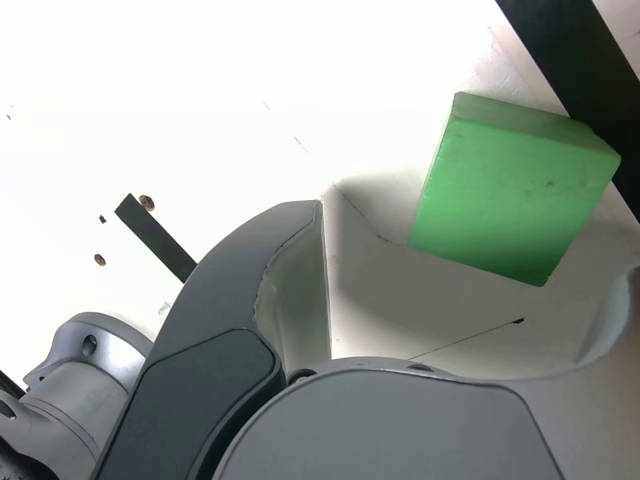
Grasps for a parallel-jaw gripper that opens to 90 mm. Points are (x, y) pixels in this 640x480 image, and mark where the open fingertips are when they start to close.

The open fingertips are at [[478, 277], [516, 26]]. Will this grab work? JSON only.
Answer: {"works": true}

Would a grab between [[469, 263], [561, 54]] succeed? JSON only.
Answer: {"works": true}

